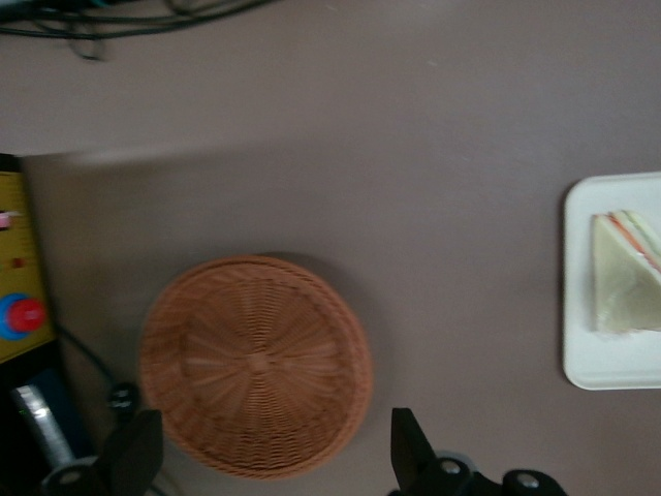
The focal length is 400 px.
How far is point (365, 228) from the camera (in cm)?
50.9
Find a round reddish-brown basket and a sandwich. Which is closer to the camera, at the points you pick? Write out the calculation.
Round reddish-brown basket: pixel (256, 364), depth ≈ 53.4 cm
Sandwich: pixel (622, 277), depth ≈ 48.4 cm
Depths: 48.4 < 53.4
Answer: sandwich
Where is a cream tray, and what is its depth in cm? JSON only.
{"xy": [609, 362], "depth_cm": 49.9}
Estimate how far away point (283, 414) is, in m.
0.541
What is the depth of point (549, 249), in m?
0.491
